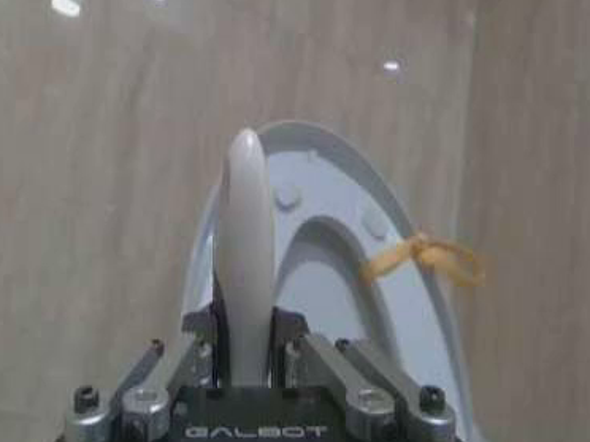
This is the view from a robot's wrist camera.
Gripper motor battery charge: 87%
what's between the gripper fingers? A smooth white piece with a rounded end is between the gripper fingers.
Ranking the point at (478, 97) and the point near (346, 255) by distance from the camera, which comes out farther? The point at (478, 97).
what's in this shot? A gripper marked GALBOT has a rounded white piece between its fingers, in front of a pale curved seat-like part with a yellow strap tied on it and a shiny beige surface behind.
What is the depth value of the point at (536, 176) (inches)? 39.1 inches.
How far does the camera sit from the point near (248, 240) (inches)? 6.7 inches.
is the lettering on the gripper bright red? No, the lettering on the gripper is pale grey or white.
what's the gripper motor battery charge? 87%
